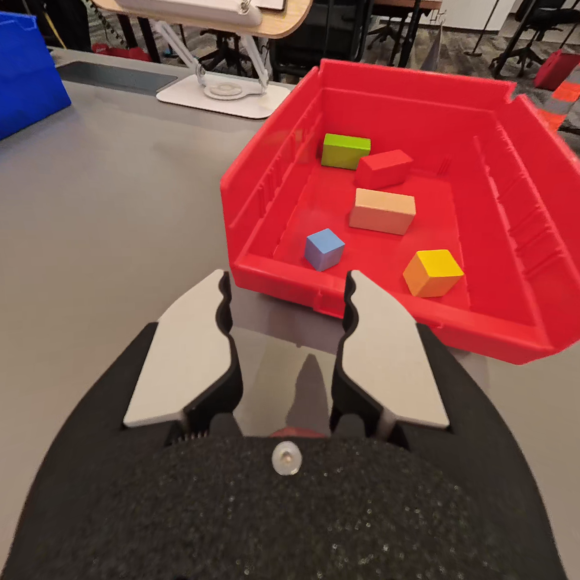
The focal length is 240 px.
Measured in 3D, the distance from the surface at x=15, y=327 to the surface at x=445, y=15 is 21.1 feet.
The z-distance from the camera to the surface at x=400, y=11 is 5.0 feet.
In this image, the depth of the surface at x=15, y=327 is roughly 0.6 feet.
